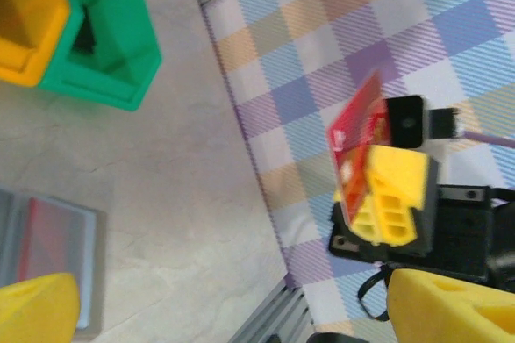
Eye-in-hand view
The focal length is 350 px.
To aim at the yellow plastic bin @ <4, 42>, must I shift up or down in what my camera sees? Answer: Shift up, then it points at the yellow plastic bin @ <4, 42>.
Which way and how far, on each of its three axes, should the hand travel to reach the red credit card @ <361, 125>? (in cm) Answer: You'd move 6.9 centimetres to the right, 0.9 centimetres up and 10.2 centimetres forward.
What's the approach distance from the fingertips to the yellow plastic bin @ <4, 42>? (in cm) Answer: The yellow plastic bin @ <4, 42>: 18.4 centimetres.
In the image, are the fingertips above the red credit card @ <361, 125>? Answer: No.
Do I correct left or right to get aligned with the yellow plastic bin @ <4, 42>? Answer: For the yellow plastic bin @ <4, 42>, it's left.
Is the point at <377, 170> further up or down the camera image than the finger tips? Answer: The point at <377, 170> is further up in the camera image.
